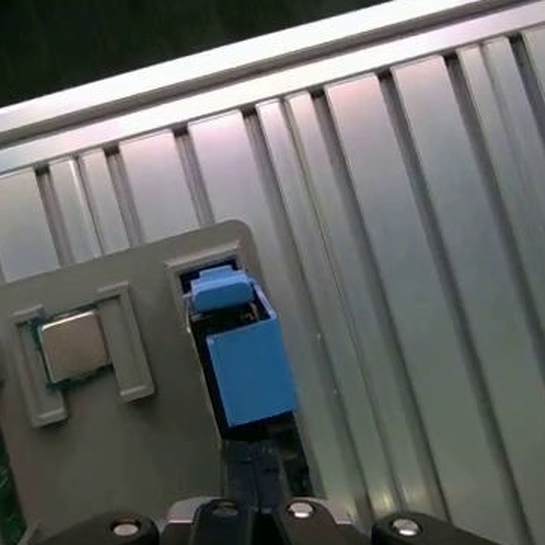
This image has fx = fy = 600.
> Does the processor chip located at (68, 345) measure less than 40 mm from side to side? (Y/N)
Y.
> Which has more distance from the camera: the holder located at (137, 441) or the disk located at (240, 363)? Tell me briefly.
The holder, by depth.
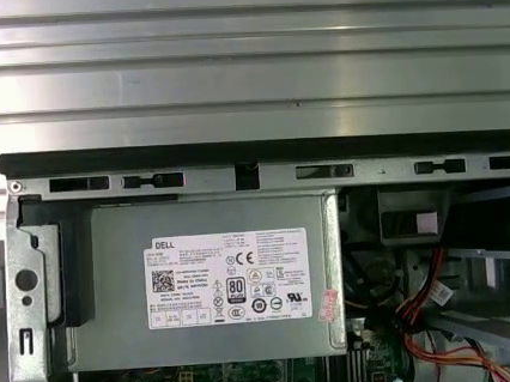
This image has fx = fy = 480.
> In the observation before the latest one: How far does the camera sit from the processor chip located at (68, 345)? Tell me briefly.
I'd say 304 mm.
